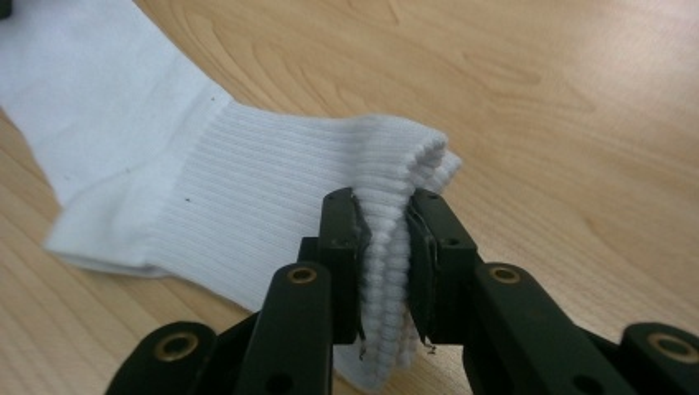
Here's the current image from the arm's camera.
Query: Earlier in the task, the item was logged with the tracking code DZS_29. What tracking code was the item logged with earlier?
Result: DZS_29
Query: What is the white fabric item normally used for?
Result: It is a sock, normally worn on the foot to keep it warm and comfortable.
Query: Please compute the straight-line distance between the point at pixel (272, 198) and the surface at (61, 107). [cm] Tell me briefly.
Result: About 13.1 cm.
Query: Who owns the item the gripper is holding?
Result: The photo can't show who owns it.
Query: How far is the surface at (554, 262) from me, looking through this camera? [cm] Tell me briefly.
Result: About 13.1 cm.
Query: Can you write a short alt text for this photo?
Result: A black robotic gripper pinches the ribbed end of a white sock on a wood-grain surface.
